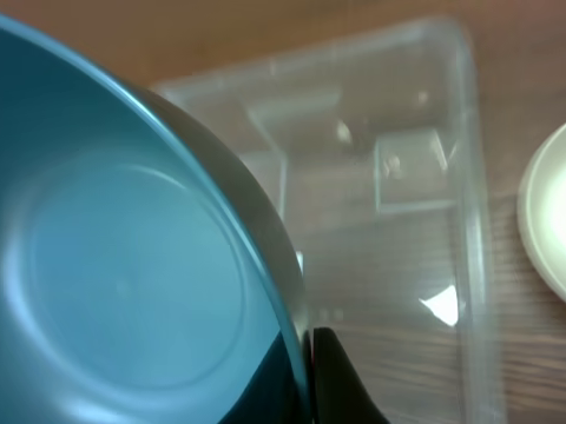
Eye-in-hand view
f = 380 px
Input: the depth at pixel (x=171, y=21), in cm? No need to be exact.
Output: 57 cm
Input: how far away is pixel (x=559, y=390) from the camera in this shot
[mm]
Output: 267 mm
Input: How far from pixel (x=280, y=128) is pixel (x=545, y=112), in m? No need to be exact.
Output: 0.24 m
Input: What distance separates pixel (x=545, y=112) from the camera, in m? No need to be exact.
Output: 0.32 m
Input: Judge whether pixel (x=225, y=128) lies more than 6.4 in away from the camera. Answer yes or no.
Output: Yes
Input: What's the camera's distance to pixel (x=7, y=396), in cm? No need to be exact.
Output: 14 cm
